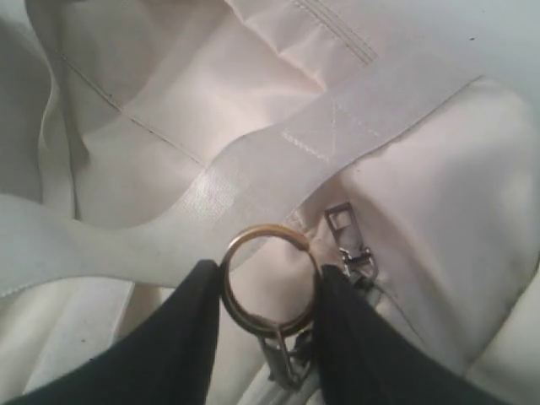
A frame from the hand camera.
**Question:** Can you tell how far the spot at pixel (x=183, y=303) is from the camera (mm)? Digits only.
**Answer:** 89

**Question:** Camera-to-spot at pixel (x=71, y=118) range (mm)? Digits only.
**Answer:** 267

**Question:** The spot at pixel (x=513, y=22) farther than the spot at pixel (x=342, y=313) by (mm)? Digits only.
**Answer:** 185

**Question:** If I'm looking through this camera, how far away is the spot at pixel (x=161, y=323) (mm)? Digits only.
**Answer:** 81

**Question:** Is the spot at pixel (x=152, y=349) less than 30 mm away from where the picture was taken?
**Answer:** No

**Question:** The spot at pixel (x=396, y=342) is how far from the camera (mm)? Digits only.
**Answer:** 77

